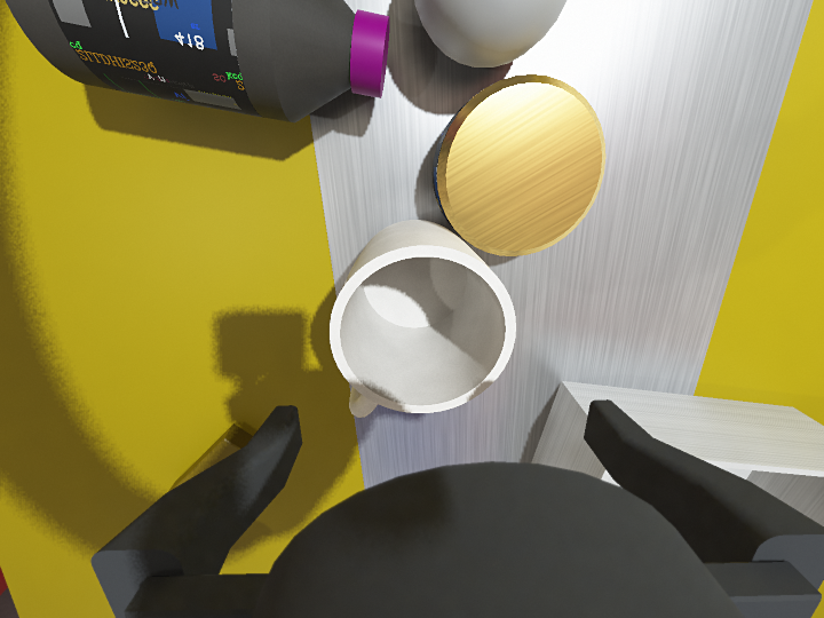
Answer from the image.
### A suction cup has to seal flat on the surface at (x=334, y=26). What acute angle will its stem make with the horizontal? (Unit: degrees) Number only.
52

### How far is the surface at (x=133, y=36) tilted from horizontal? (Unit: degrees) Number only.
26

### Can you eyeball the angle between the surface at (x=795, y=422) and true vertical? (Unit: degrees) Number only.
0

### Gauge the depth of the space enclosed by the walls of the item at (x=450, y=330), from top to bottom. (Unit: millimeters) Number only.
80

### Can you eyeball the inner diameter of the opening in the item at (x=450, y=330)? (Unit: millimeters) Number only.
71

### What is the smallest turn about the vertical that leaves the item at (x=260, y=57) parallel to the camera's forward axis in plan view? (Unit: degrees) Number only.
76

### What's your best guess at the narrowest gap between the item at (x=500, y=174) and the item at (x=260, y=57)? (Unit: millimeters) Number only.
34

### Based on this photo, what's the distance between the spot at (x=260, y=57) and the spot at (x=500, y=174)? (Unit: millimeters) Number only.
112

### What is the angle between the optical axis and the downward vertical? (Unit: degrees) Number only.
22

